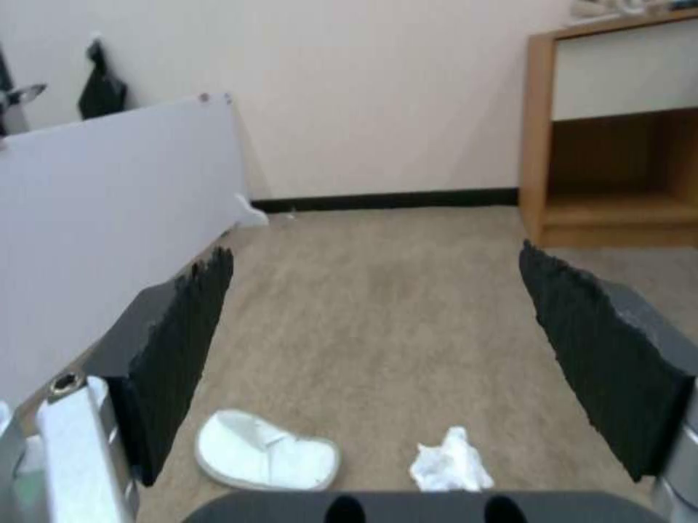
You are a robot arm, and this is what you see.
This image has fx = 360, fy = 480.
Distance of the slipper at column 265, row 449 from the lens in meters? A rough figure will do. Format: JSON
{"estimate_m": 0.6}

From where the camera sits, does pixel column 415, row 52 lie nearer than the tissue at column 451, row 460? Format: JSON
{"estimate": false}

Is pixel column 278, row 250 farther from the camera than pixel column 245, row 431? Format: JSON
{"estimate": true}

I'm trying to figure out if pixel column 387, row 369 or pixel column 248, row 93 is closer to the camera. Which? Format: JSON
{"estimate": "pixel column 387, row 369"}

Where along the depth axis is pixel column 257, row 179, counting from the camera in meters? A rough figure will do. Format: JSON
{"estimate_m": 1.6}

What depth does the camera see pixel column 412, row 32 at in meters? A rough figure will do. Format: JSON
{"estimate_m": 1.2}

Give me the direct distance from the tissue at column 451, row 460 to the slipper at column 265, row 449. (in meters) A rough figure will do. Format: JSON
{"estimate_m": 0.3}

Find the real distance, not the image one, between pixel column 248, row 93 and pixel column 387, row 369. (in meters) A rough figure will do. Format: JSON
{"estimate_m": 1.1}

